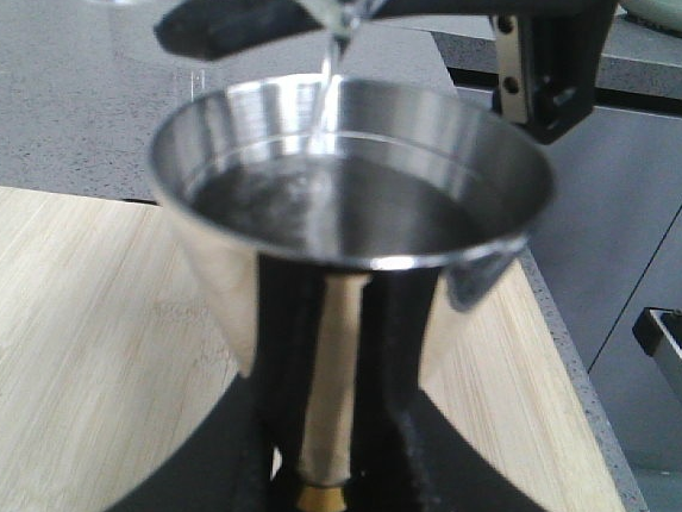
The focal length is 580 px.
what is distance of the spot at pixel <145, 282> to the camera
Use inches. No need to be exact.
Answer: 9
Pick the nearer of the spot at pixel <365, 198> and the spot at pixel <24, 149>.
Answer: spot at pixel <365, 198>
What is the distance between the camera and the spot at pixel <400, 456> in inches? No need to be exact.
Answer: 3
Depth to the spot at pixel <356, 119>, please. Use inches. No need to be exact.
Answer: 4
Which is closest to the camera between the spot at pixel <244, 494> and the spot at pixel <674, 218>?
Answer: spot at pixel <244, 494>
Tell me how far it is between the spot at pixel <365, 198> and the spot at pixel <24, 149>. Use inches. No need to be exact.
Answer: 12
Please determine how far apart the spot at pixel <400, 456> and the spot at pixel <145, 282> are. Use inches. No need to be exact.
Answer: 7
